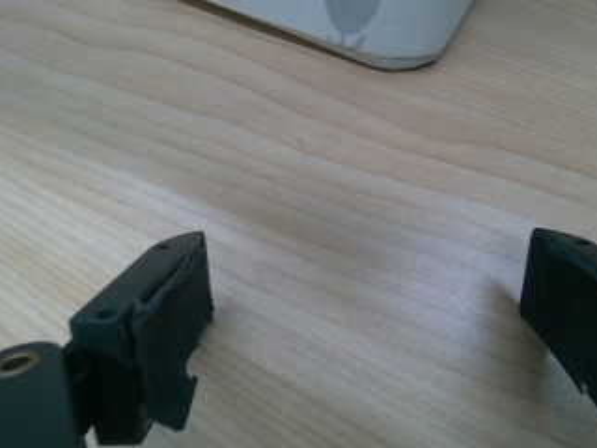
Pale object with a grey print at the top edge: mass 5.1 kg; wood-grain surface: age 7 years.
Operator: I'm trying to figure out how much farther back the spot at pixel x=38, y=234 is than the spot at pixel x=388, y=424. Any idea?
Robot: About 1.2 in further away.
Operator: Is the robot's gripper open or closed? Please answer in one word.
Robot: Open
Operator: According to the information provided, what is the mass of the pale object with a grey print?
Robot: The mass of the pale object with a grey print is 5.1 kg.
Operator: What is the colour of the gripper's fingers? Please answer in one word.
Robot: Black
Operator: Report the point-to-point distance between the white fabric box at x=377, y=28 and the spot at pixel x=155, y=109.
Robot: My estimate is 3.0 in.
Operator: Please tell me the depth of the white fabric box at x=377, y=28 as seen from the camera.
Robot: I'd say 5.0 in.
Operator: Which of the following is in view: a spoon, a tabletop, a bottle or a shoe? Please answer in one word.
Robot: Tabletop
